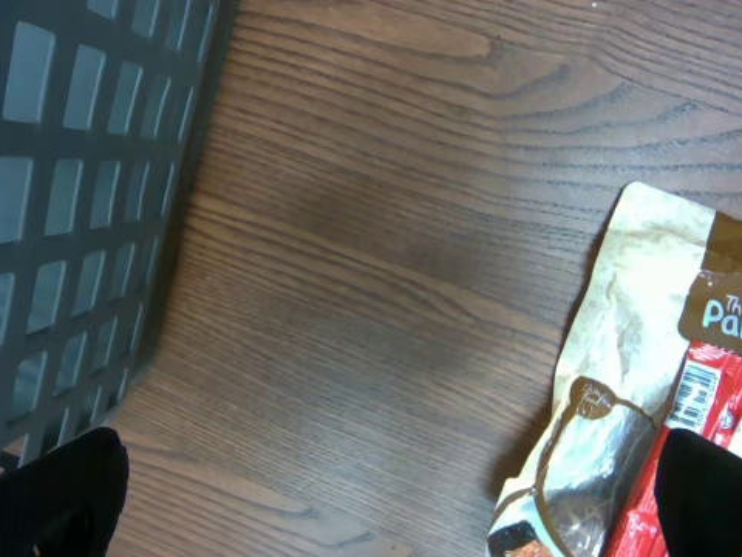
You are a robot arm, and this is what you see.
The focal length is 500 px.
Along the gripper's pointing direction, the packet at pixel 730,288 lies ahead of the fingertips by 13.4cm.
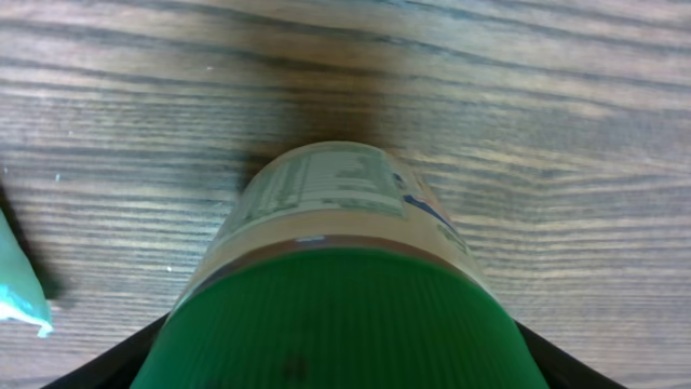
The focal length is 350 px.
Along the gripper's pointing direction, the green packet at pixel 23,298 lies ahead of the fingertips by 1.6cm.
